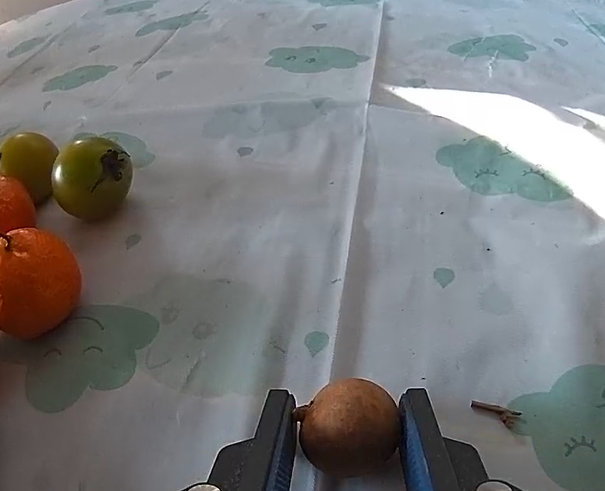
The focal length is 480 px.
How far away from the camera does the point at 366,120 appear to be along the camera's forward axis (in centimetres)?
22.9

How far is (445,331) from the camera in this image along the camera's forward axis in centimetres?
14.1

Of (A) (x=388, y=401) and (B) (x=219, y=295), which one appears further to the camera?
(B) (x=219, y=295)

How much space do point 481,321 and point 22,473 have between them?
155 mm

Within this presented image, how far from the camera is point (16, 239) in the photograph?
0.478ft

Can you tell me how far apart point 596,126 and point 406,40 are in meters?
0.142

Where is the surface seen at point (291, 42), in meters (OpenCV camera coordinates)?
(-0.010, -0.142, 0.313)

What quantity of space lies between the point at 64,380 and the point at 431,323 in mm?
123

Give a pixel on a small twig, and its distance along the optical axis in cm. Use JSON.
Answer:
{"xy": [496, 413], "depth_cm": 11.9}

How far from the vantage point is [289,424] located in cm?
10.4

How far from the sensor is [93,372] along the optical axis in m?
0.144

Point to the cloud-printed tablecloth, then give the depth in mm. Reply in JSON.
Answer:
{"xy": [503, 221], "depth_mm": 171}

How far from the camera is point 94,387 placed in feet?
0.460

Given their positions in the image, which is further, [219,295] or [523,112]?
[523,112]

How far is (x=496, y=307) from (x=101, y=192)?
15.6cm

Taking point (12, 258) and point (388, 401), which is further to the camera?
point (12, 258)

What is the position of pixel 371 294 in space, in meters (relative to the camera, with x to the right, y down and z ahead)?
(0.022, 0.016, 0.154)

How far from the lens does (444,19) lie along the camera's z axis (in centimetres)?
32.8

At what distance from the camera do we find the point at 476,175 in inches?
7.52
